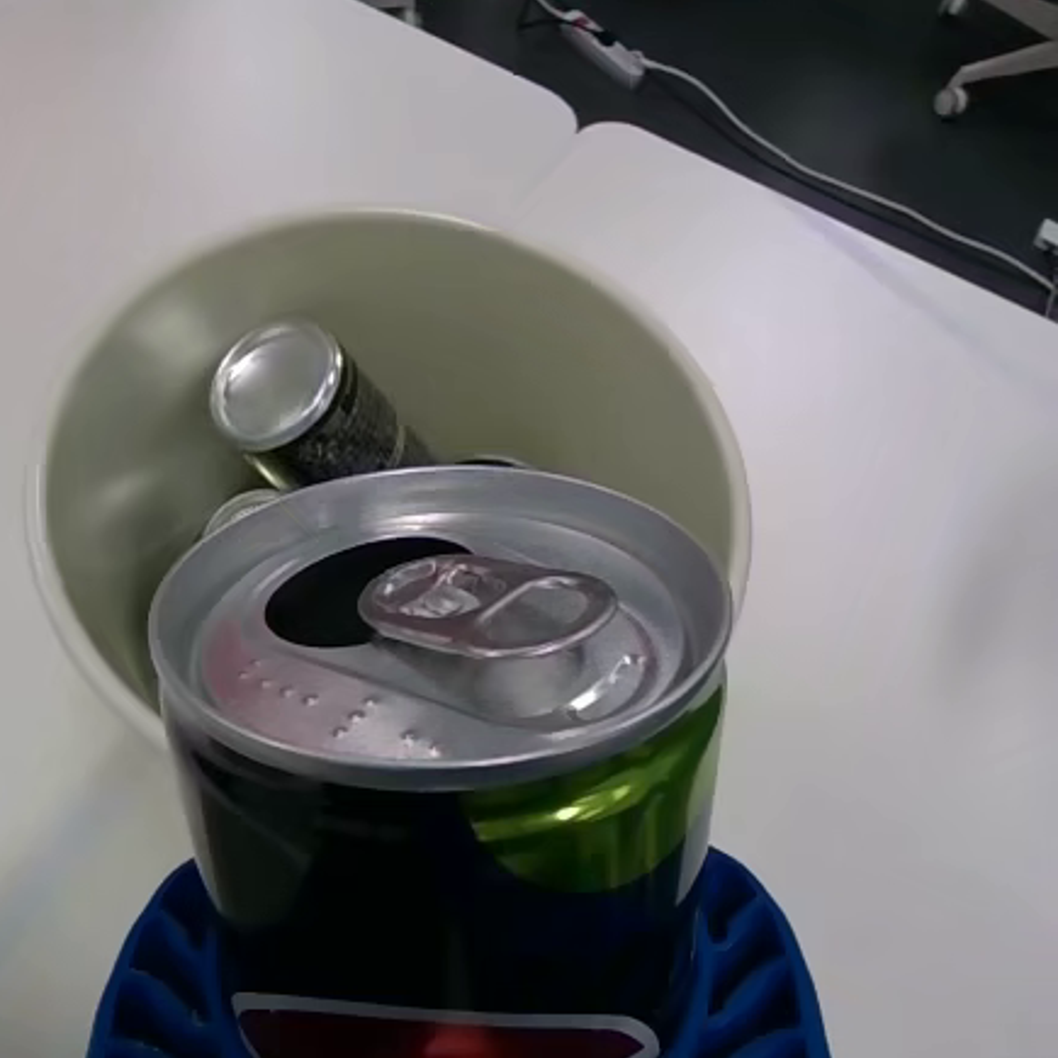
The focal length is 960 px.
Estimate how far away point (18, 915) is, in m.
0.410
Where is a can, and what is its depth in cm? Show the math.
Location: (285, 400)
Edges: (258, 468), (364, 375)
Size in the image = √((364 - 258)² + (468 - 375)²) = 141 px
Physical size ≈ 5.0 cm
Depth = focal length · physical size / size in the image = 960 · 5.0 / 141 = 34.0 cm
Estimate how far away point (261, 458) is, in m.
0.328
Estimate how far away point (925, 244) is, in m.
2.011
